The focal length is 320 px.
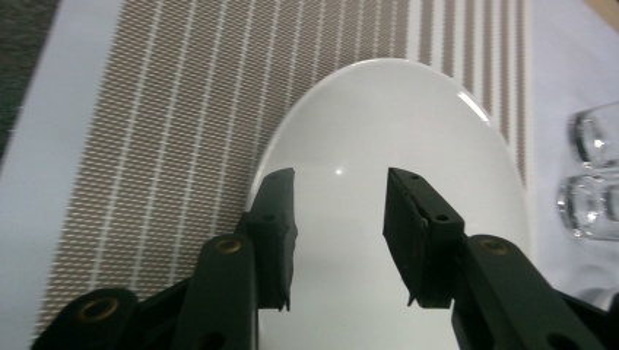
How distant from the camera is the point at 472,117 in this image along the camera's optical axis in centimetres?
20.8

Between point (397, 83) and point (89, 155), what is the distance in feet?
0.505

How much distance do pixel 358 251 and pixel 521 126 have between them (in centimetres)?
19.5

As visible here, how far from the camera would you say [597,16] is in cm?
36.5

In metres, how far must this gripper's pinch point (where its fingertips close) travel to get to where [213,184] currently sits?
0.056

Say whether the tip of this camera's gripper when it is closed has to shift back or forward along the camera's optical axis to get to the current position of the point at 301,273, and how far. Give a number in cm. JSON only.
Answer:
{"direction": "forward", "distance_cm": 3.7}

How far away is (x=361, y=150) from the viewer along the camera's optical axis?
0.576ft

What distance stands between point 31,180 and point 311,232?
0.364 feet

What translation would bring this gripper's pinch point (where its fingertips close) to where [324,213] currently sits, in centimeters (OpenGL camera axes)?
(-0.2, -1.2, -4.7)

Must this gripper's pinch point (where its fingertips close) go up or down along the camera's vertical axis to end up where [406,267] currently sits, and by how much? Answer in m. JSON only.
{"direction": "down", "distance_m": 0.018}

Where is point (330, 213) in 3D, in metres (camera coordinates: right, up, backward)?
(0.011, -0.020, -0.162)

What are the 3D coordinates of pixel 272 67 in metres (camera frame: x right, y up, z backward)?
(-0.019, 0.053, -0.156)

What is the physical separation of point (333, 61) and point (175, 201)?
0.361 ft

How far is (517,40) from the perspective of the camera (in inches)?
10.73

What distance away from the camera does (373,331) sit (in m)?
0.166

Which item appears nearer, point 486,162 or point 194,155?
point 194,155

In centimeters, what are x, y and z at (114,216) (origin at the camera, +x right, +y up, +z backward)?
(-7.3, -1.6, -11.8)

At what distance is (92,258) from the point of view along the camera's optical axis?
11.3 centimetres

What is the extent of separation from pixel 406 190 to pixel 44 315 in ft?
0.411

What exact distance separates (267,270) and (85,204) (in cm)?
8.2

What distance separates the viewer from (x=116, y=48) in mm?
125

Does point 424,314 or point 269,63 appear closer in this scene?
point 269,63

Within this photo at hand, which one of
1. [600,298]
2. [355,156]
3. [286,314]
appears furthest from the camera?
[600,298]

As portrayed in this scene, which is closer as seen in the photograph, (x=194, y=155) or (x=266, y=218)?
(x=266, y=218)

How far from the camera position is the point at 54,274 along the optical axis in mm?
108

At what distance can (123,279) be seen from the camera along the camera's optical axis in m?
0.117

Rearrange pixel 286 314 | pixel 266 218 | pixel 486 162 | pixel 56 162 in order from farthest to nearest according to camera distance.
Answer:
1. pixel 486 162
2. pixel 286 314
3. pixel 56 162
4. pixel 266 218
